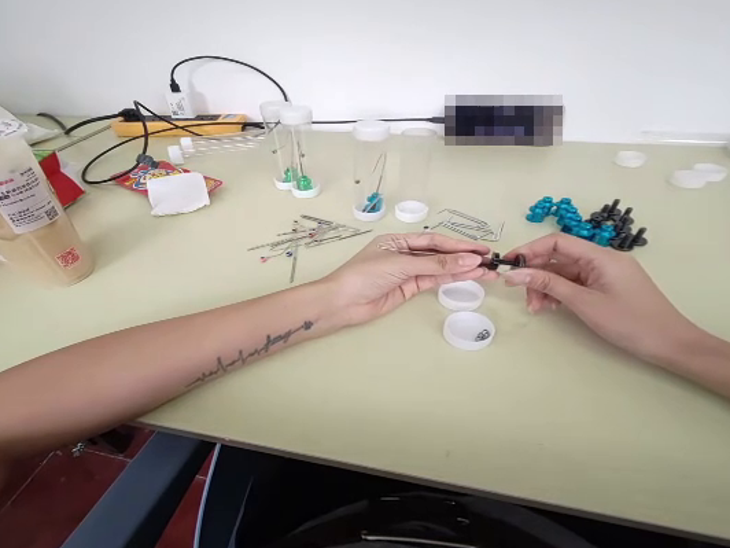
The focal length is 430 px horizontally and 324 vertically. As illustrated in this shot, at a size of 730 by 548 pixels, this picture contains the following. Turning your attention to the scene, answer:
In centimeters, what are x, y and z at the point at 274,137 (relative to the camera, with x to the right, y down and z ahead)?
(-12.9, -25.7, 57.8)

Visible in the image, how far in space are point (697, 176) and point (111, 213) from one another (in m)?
0.688

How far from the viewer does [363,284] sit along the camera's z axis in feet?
1.025

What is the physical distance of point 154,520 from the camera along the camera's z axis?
13.10 inches

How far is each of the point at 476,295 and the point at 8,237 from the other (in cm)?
36.7

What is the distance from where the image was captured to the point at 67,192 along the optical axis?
0.481 metres

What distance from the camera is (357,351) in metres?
0.317

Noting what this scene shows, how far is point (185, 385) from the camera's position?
0.277m

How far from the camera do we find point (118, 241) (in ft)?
1.407

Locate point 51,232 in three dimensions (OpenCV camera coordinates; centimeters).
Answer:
(-25.1, -4.4, 32.8)

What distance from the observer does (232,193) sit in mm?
507

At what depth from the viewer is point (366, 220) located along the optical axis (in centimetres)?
45.9

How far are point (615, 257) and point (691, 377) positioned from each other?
0.330 ft

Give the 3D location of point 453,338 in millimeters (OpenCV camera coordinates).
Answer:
(62, 59, 327)

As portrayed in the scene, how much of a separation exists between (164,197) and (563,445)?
47.0cm

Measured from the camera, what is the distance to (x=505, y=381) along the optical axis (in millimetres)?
295
